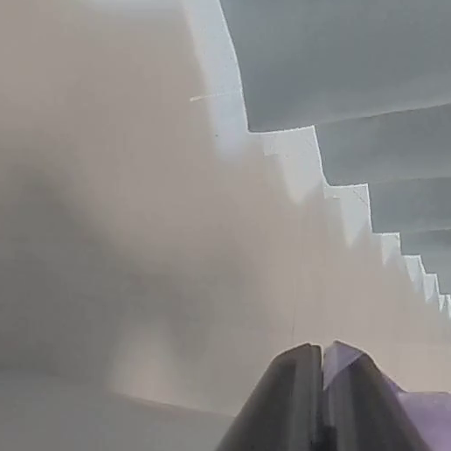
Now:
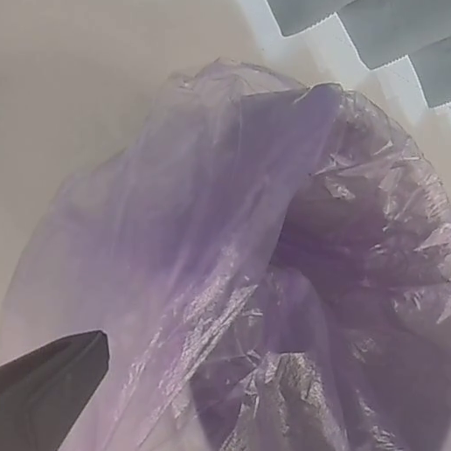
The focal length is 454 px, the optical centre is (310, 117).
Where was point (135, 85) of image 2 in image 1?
[31, 168]
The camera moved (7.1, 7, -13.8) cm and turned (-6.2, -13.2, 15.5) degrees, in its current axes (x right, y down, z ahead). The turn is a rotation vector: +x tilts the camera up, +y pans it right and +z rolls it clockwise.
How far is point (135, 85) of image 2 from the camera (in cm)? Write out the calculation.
Same point in image 1: (31, 168)
Lens distortion: too large to triangulate
Estimated depth: about 42.2 cm
